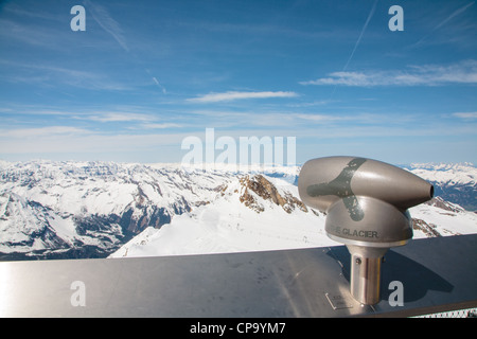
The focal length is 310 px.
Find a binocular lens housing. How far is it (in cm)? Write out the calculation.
Position in the image: (364, 211)
Edge pixels: (343, 157), (378, 300)
Size in pixels = sqrt((378 - 343)**2 + (300 - 157)**2) = 147 px
Real size ~ 35.6 cm
Distance = focal length * real size / size in pixels = 310 * 35.6 / 147 = 75.1 cm
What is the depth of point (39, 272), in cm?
84.6
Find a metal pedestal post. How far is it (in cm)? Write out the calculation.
Position in the image: (366, 273)
Edge pixels: (366, 247), (366, 304)
Size in pixels = 304 - 247 = 57 px
Real size ~ 14.2 cm
Distance = focal length * real size / size in pixels = 310 * 14.2 / 57 = 77.2 cm
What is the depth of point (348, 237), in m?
0.74
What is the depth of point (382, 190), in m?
0.72
